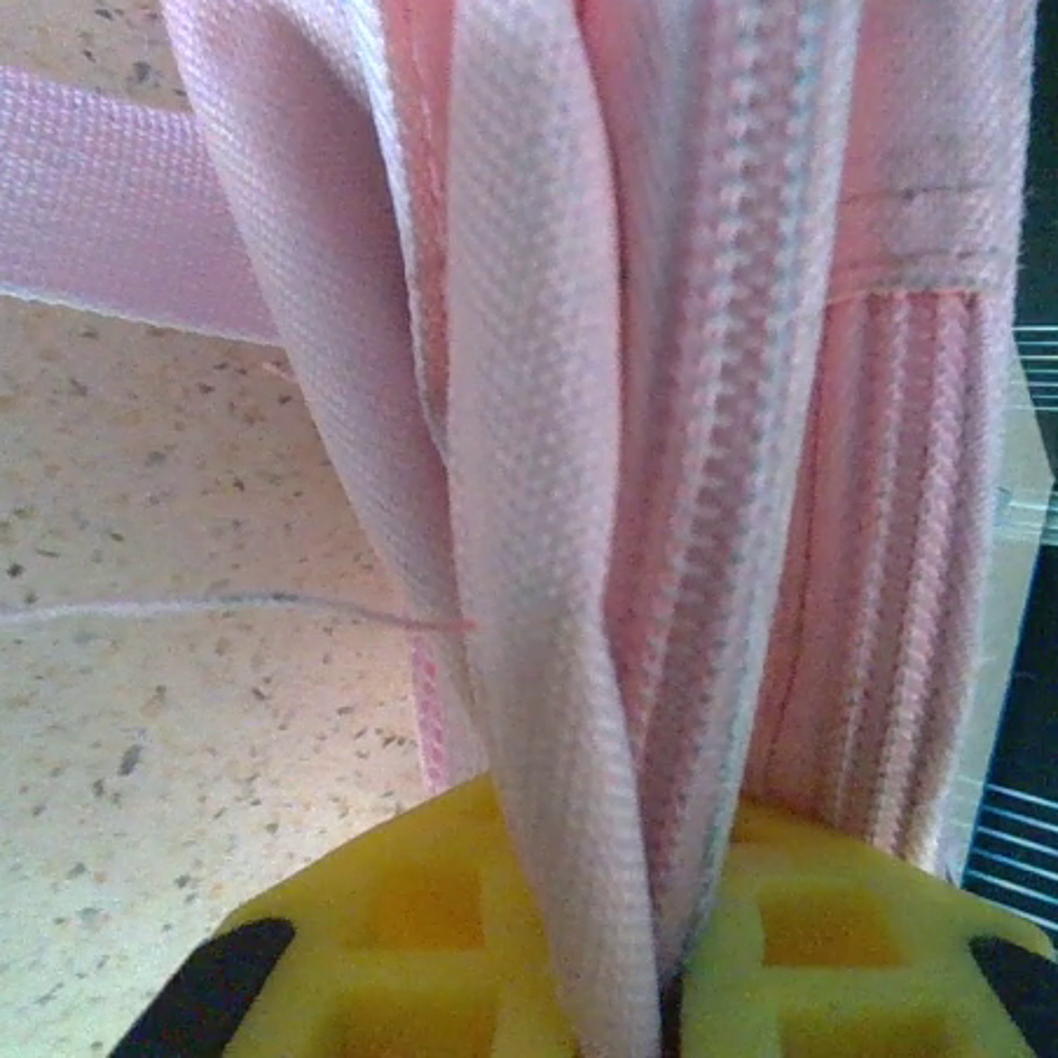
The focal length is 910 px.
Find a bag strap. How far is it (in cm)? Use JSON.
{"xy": [57, 218], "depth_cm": 14.0}
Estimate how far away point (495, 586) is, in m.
0.06
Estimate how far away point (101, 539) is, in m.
0.16
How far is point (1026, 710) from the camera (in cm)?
80.4
